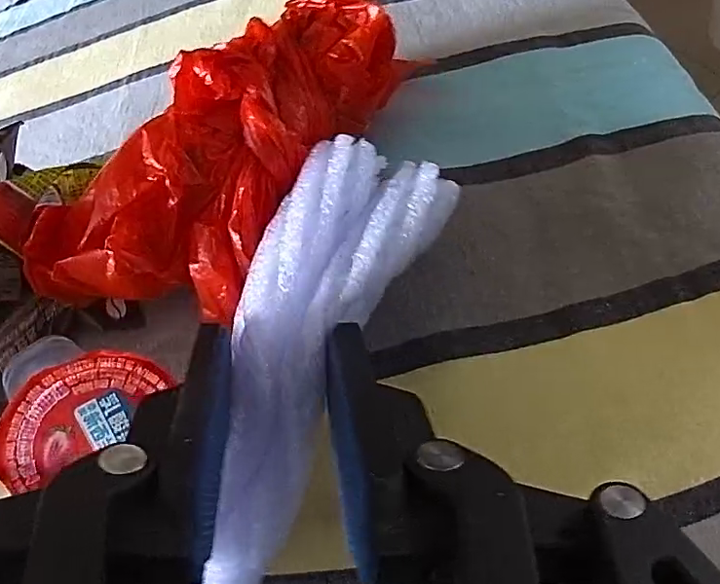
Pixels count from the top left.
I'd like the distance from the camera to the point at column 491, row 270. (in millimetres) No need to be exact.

150 millimeters.

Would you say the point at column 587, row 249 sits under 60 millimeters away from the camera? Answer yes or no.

No.

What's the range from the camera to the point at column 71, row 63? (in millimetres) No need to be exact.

261 millimeters.

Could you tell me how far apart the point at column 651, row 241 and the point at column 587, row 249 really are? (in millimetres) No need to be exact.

18 millimeters.

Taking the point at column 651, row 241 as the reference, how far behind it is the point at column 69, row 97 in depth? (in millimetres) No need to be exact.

100 millimeters.

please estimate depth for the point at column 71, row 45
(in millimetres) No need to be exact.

272 millimeters.

